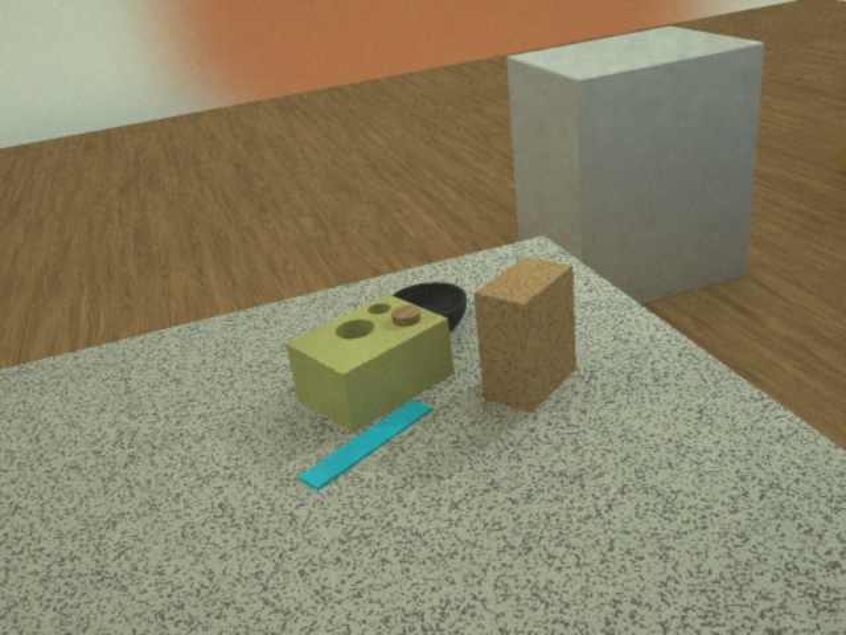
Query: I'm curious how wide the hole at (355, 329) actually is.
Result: 35 millimeters
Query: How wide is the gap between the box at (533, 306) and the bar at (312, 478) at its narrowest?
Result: 44 millimeters
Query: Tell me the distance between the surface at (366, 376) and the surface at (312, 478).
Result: 93 millimeters
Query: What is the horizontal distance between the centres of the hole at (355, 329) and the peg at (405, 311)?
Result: 45 millimeters
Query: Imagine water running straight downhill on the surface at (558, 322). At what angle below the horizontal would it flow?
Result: 90 degrees
